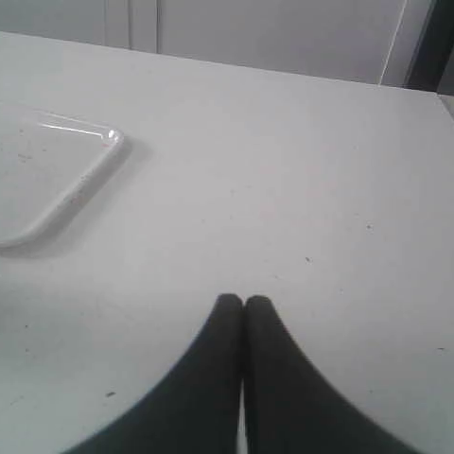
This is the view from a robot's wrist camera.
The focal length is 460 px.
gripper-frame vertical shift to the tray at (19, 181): down by 0.050 m
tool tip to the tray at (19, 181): 0.350 m
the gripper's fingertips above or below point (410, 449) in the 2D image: above
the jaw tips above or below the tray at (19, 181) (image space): below
